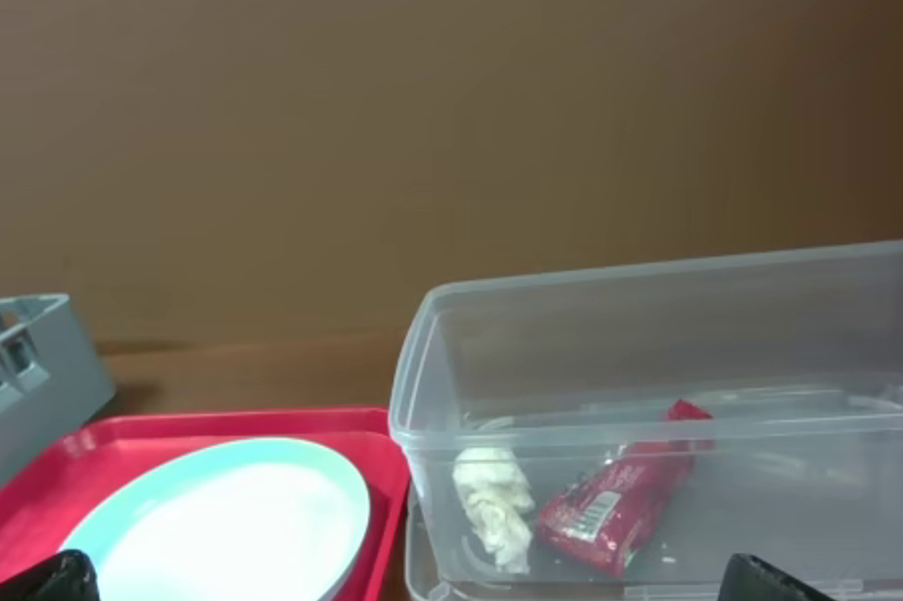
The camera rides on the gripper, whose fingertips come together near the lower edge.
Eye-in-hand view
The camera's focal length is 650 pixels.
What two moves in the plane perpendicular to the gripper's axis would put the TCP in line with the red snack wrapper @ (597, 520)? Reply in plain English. You'd move 0.084 m right and 0.119 m down.
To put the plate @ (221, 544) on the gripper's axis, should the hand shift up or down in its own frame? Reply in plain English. Shift down.
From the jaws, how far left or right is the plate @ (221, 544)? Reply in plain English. 0.112 m left, approximately.
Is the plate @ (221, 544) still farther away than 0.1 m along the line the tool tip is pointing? yes
